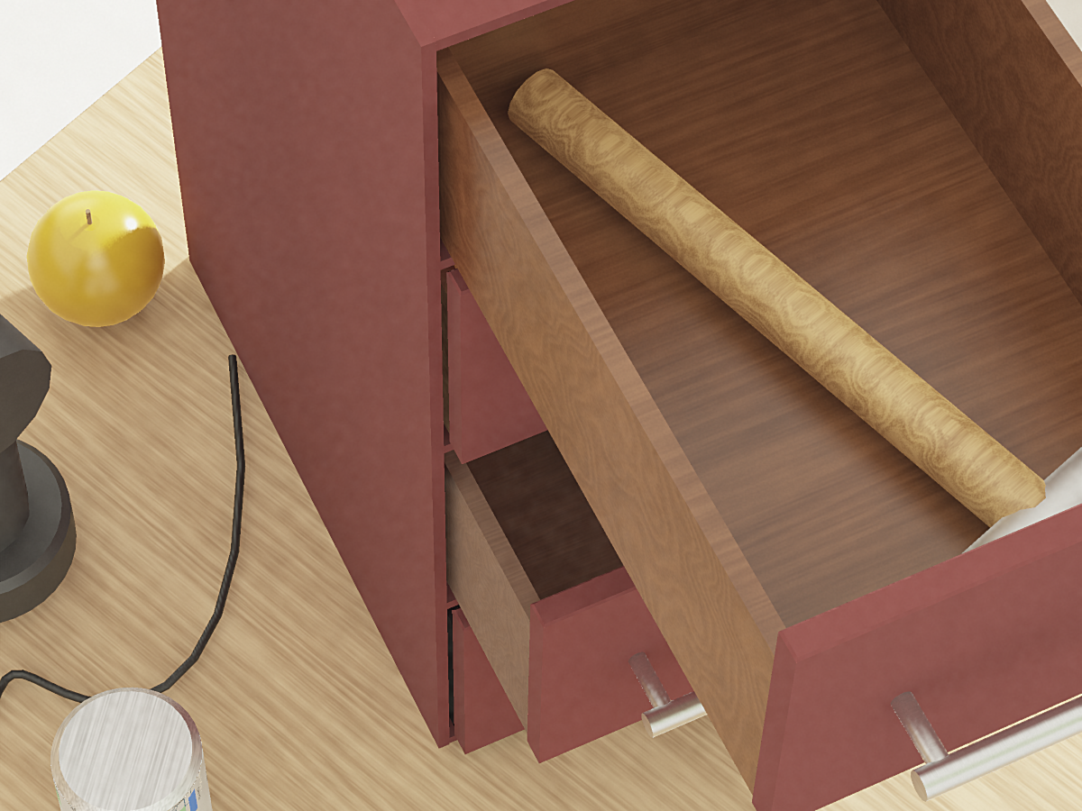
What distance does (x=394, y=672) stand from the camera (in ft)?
5.40

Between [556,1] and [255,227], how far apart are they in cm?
41.4

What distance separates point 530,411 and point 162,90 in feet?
1.71

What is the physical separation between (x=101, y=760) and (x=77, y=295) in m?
0.31

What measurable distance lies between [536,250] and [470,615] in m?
0.36

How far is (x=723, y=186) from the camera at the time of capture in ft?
4.25

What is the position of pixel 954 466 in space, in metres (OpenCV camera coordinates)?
(0.146, 0.022, 1.207)

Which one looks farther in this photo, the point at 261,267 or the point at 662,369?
the point at 261,267

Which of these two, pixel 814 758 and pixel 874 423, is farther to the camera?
pixel 874 423

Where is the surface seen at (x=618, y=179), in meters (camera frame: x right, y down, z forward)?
(0.029, -0.084, 1.270)

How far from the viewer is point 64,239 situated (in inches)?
66.97

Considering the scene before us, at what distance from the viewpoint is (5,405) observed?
60.10 inches

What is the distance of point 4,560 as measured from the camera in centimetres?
163.5

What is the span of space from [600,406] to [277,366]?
0.51m

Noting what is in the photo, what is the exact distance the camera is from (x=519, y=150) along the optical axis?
1.30 metres

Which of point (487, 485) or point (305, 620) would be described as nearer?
point (487, 485)

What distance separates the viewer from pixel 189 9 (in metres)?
1.52

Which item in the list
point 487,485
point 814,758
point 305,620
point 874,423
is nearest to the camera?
point 814,758

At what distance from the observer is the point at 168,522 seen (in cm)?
168.7

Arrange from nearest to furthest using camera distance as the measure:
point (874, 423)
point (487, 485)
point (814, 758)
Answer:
1. point (814, 758)
2. point (874, 423)
3. point (487, 485)

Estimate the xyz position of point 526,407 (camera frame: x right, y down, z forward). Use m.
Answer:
(-0.006, 0.001, 1.373)

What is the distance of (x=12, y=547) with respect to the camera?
5.375 ft

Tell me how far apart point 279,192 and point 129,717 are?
0.24m
